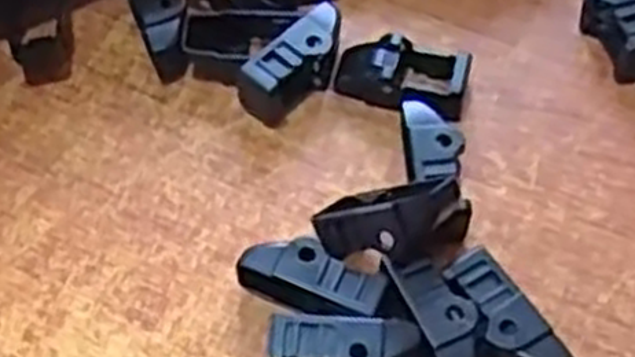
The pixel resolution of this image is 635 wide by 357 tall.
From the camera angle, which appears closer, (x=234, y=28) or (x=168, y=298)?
(x=168, y=298)

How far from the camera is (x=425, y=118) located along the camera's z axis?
378 millimetres

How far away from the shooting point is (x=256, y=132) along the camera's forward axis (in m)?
0.400

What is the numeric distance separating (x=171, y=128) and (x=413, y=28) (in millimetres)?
105

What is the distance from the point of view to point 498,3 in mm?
431

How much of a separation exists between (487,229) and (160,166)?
4.79 inches

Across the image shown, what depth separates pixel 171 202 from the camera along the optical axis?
384 millimetres

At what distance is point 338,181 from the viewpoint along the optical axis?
389mm

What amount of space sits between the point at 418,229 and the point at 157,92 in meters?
0.129

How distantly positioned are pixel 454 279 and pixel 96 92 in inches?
6.33

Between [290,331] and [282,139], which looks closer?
[290,331]

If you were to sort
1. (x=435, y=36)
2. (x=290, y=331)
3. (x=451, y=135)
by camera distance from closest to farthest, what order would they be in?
1. (x=290, y=331)
2. (x=451, y=135)
3. (x=435, y=36)

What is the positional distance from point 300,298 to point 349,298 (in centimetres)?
1.8

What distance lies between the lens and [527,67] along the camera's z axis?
1.362 ft

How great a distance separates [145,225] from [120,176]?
0.078ft

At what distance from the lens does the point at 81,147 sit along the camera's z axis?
396 millimetres

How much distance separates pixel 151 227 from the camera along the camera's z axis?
1.245ft

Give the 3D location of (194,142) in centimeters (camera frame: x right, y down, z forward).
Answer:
(-4.7, -1.4, 39.7)

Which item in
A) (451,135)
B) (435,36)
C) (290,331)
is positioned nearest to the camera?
(290,331)

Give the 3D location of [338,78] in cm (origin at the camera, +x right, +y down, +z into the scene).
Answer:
(0.8, -3.8, 40.6)

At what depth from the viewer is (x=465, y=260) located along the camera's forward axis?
34.8cm

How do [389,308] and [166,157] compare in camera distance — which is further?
[166,157]

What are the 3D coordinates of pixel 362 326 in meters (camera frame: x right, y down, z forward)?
(0.014, 0.047, 0.336)
